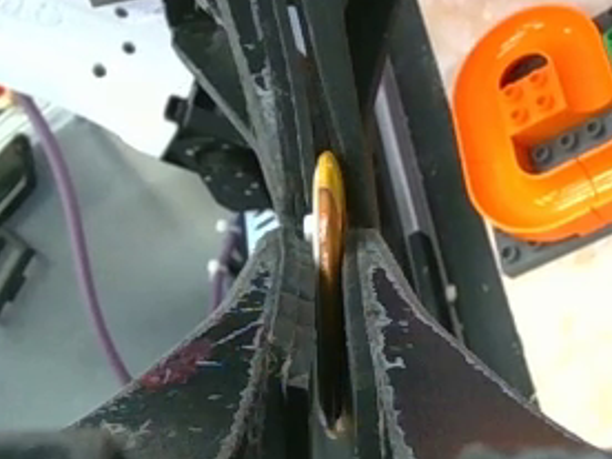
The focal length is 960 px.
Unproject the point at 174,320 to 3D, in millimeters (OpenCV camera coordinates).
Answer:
(-89, 60, 676)

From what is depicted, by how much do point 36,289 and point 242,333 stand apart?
737 millimetres

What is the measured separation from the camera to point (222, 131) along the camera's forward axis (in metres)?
0.491

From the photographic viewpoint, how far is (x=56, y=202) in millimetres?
841

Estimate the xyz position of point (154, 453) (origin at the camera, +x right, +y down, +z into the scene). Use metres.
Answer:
(-0.010, 0.015, 0.069)

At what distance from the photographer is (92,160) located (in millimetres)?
834

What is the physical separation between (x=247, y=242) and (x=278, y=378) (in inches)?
22.12

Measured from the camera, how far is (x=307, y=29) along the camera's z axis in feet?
0.518

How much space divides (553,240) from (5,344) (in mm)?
492

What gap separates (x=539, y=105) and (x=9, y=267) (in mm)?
504

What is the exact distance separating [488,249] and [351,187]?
1.273 ft

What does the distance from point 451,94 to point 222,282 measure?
7.78 inches

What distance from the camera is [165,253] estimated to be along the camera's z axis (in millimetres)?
715

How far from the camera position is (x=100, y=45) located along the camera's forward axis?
18.99 inches

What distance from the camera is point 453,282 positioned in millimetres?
544

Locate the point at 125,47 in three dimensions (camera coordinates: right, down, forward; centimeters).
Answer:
(-9.1, -9.3, 48.6)

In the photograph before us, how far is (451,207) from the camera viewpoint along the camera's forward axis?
0.564 meters

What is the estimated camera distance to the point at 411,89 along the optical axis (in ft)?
2.034
